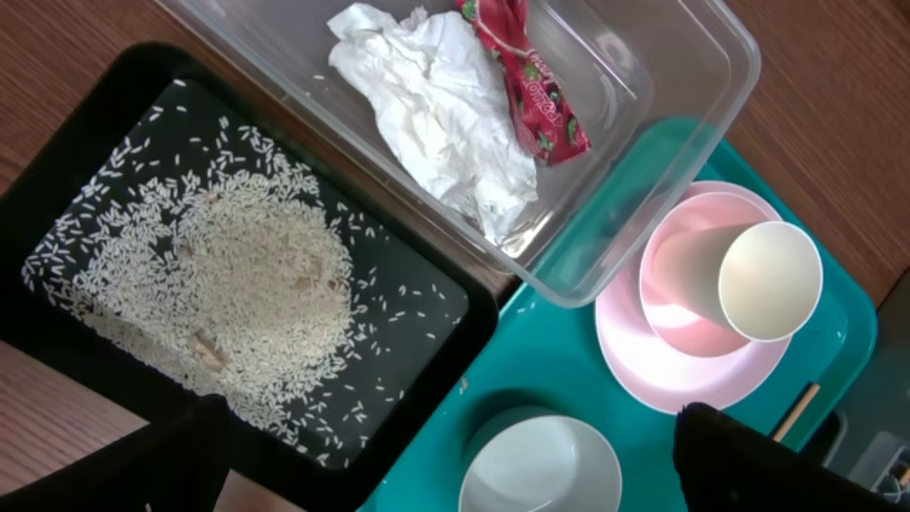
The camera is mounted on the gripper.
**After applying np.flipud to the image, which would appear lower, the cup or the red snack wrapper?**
The red snack wrapper

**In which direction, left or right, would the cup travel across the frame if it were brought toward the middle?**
Left

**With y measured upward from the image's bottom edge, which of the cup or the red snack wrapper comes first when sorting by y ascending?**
The cup

